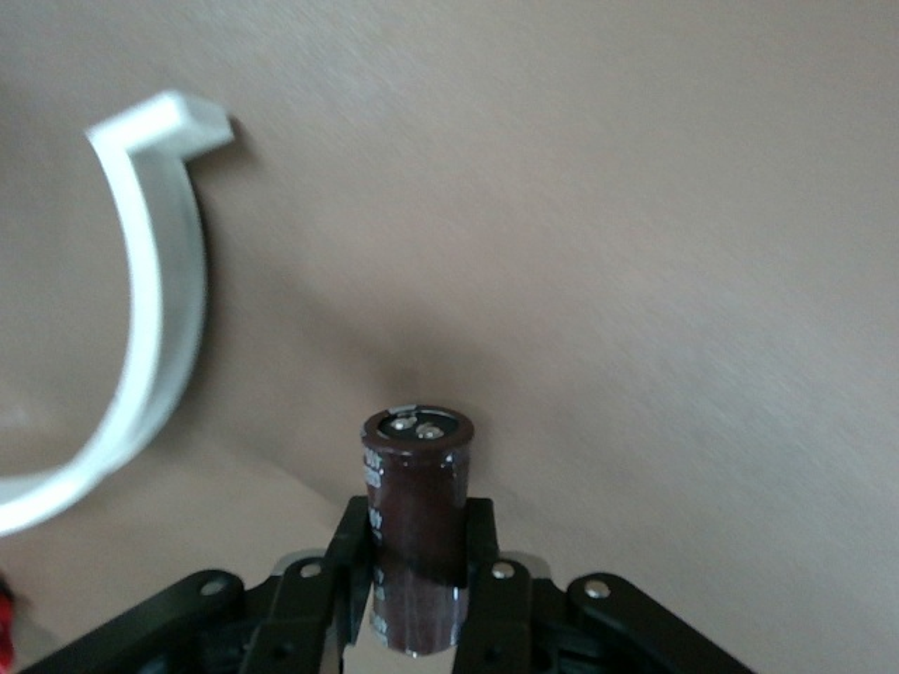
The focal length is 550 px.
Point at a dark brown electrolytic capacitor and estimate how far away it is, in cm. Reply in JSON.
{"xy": [417, 478], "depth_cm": 12.9}
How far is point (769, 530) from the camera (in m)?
0.175
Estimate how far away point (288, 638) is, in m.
0.089
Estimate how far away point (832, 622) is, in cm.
18.3
